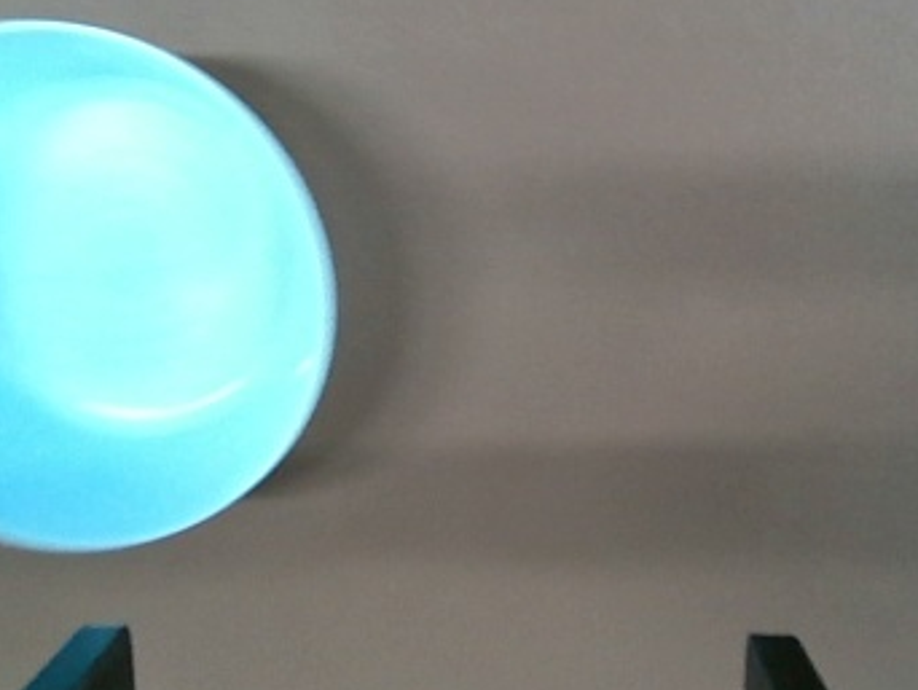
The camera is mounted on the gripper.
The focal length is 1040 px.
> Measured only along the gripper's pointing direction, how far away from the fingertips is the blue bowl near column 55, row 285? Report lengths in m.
Still 0.107 m.
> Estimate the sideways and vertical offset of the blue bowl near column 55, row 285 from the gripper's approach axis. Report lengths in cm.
Go 10.6 cm to the left and 4.6 cm up.
